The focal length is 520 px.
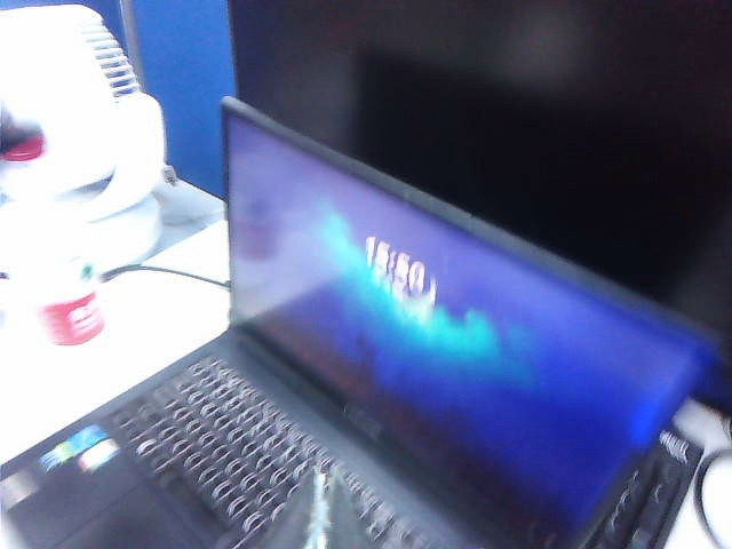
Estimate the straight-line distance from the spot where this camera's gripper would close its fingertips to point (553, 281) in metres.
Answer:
0.209

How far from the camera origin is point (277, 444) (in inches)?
17.28

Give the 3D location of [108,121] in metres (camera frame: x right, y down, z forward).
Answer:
(-0.299, -0.171, 0.591)

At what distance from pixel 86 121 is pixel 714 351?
611 mm

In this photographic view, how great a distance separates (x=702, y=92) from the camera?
299mm

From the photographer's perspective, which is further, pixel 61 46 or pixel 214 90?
pixel 214 90

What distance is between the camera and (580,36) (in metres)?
0.319

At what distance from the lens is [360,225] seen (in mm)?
351

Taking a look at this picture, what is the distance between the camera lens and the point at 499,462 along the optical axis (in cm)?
35.3

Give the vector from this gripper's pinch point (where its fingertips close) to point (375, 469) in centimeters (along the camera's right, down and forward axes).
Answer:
(1.1, 12.4, 33.3)

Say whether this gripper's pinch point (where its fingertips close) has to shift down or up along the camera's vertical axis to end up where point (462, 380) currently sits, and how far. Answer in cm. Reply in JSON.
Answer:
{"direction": "down", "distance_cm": 3.4}

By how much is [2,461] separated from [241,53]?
0.406 meters

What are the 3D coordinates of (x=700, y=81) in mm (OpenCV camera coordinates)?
(187, -109, 297)

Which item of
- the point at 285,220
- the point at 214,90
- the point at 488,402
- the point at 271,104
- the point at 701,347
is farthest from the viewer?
the point at 214,90

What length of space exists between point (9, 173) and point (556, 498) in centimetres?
44.8

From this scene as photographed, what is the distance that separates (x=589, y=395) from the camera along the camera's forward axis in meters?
0.287

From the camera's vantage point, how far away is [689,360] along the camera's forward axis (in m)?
0.244

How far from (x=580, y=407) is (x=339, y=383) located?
8.21 inches

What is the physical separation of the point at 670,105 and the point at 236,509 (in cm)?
40.3

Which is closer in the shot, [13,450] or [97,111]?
[13,450]

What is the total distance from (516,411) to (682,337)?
4.50 inches

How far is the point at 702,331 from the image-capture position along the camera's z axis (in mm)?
240

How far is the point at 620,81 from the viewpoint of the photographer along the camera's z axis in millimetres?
320

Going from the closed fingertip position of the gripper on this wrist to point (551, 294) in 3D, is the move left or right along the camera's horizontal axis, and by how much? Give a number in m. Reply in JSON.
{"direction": "right", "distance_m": 0.104}

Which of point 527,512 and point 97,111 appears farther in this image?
point 97,111

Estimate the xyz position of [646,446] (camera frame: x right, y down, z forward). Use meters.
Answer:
(0.145, 0.092, 0.277)

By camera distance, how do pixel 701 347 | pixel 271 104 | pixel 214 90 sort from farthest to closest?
pixel 214 90 > pixel 271 104 > pixel 701 347
